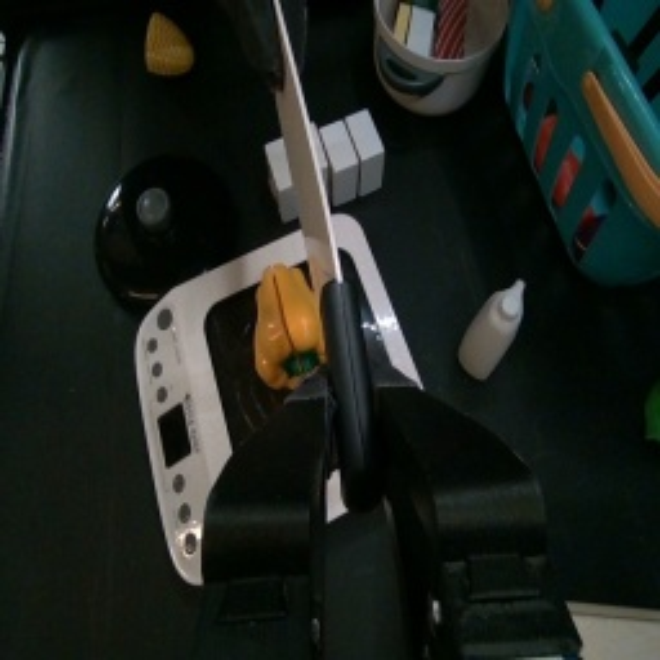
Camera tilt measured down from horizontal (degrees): 66
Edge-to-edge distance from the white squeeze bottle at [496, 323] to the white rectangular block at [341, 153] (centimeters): 13
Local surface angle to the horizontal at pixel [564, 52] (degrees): 87
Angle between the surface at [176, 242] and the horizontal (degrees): 10
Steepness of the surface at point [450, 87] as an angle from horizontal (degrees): 88
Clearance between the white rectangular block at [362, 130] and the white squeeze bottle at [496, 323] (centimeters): 12
